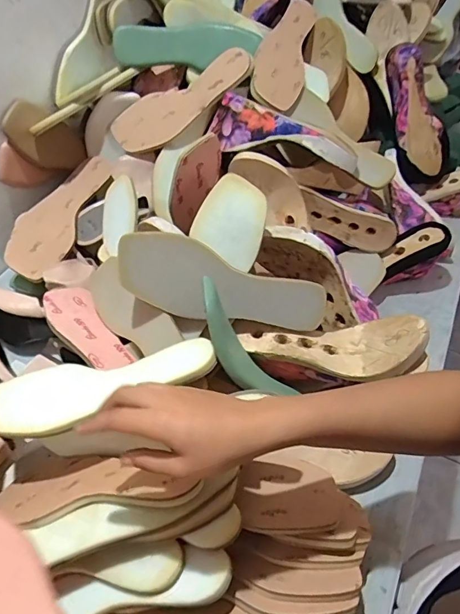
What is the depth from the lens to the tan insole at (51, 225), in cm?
69.5
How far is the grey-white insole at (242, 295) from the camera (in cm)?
52.2
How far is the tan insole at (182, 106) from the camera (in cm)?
70.0
